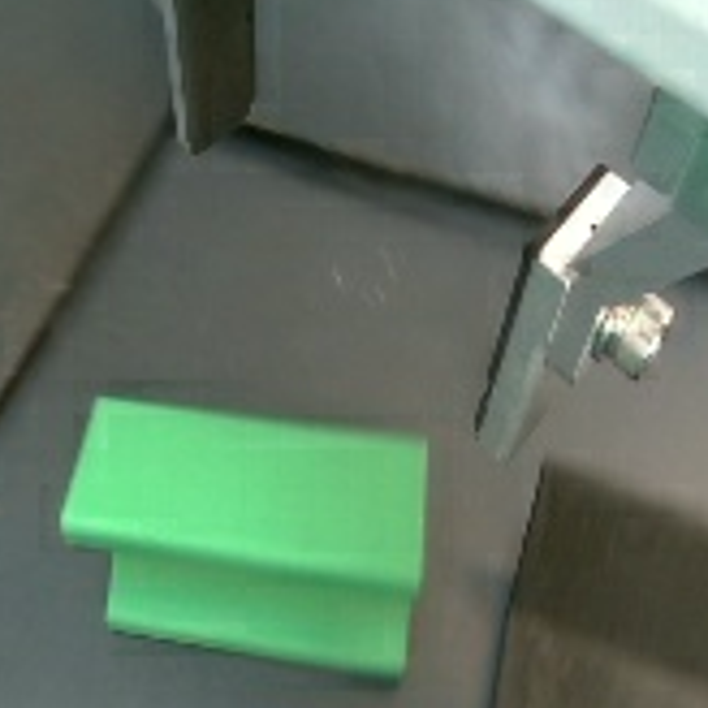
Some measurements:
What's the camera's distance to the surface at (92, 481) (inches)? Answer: 7.4 in
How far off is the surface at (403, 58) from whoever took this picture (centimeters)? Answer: 32.9 cm
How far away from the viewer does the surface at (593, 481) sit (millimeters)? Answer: 221 mm
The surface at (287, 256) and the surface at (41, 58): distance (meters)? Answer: 0.129 m
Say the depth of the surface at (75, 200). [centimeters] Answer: 30.0 cm
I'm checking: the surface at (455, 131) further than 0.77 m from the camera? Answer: no
